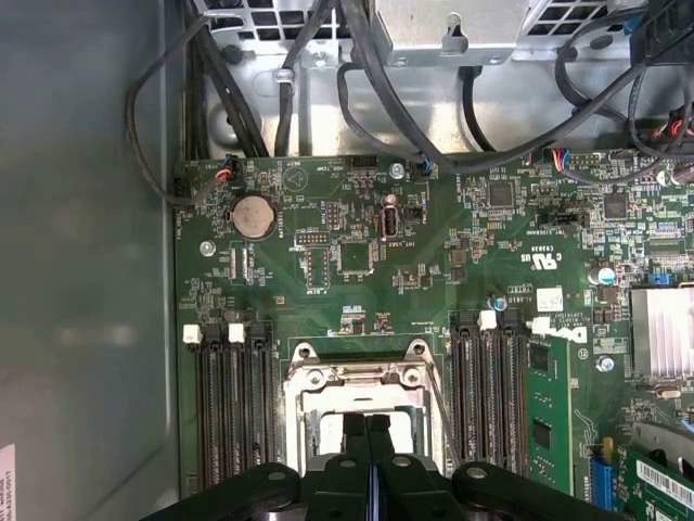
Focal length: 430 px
What's the distance from my viewpoint to pixel <579, 109>?
[A] 10 centimetres
[B] 5 centimetres
[C] 21 centimetres
C
What's the camera depth reading for the green circuit board at pixel <358, 250>?
[A] 48 centimetres
[B] 73 centimetres
[C] 21 centimetres
[D] 32 centimetres
C
Figure out whether pixel <358, 498> or pixel <312, 192> is nearer the camera.
[A] pixel <312, 192>
[B] pixel <358, 498>
B
Report the depth value at pixel <273, 237>.
[A] 21 centimetres
[B] 12 centimetres
A
